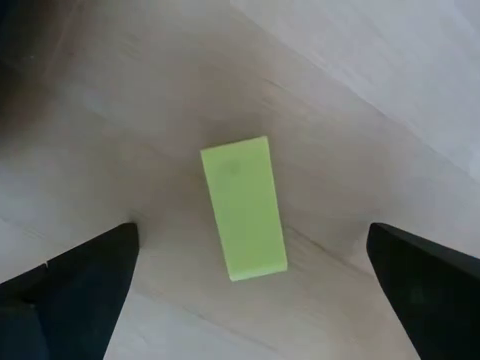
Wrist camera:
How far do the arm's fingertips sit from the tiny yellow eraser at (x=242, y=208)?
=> about 1.1 centimetres
